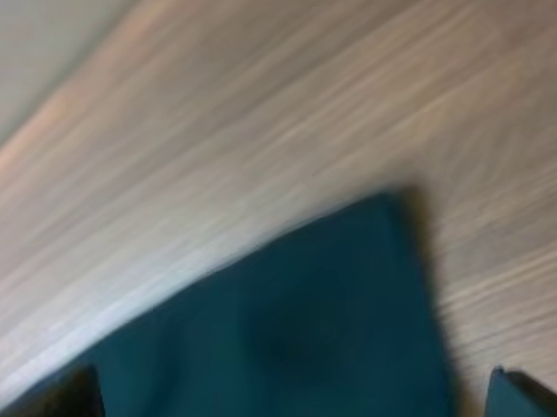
<question>How far is the black fabric located at column 276, row 378 displaced sideways from the gripper fingers?</question>
<answer>The side offset from the fingertips to the black fabric located at column 276, row 378 works out to 15 millimeters left.</answer>
<question>From the camera, how far is the black fabric located at column 276, row 378?</question>
<answer>The black fabric located at column 276, row 378 sits 244 millimeters from the camera.</answer>
